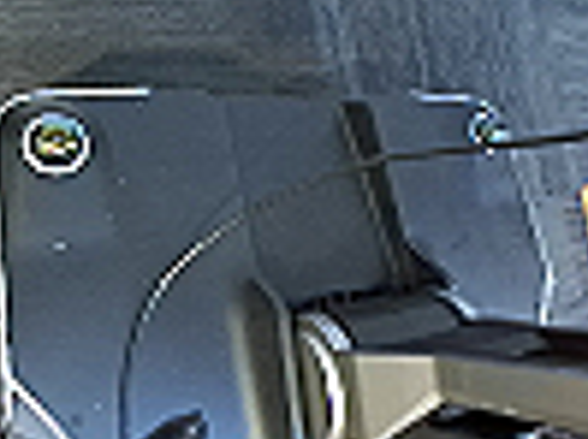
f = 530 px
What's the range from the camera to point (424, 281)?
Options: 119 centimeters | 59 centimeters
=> 59 centimeters
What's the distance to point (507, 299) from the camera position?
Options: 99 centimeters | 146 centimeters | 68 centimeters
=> 68 centimeters
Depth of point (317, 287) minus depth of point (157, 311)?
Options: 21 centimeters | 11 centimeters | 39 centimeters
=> 11 centimeters
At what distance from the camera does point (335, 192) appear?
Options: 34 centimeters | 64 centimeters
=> 64 centimeters
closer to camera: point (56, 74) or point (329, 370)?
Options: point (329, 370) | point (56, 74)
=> point (329, 370)
